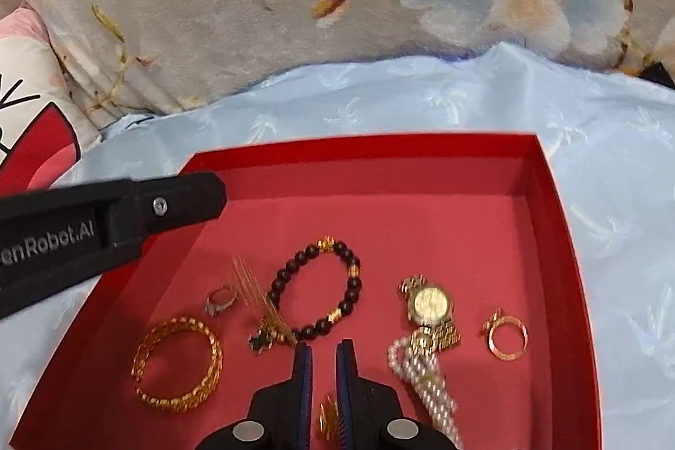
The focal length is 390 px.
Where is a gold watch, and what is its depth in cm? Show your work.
Location: (428, 303)
Opposite edges: (408, 317), (453, 307)
Apparent span = √((453 - 408)² + (317 - 307)²) = 46 px
Real span ≈ 2.2 cm
Depth = focal length × real span / apparent span = 390 × 2.2 / 46 = 18.7 cm
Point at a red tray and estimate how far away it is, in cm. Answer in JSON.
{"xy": [463, 210], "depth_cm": 23.6}
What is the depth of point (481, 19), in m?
0.30
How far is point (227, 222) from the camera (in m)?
0.28
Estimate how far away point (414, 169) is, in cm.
24.3
